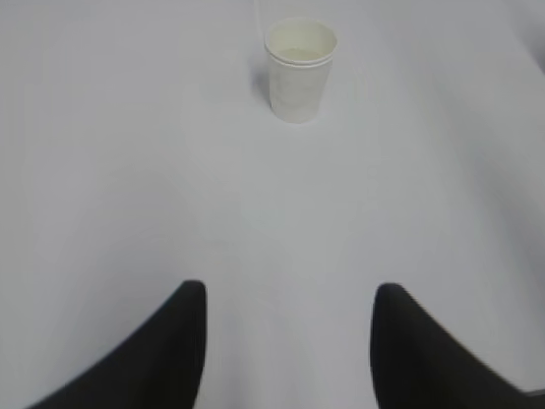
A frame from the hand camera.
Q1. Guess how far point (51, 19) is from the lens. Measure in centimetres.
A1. Approx. 58.6 cm.

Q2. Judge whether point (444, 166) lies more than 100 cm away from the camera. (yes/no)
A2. No.

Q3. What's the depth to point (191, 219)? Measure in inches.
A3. Approx. 16.2 in.

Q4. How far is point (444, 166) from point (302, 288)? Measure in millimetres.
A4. Approx. 193 mm.

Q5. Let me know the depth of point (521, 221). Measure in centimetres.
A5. Approx. 42.2 cm.

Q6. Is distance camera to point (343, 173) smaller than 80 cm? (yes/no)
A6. Yes.

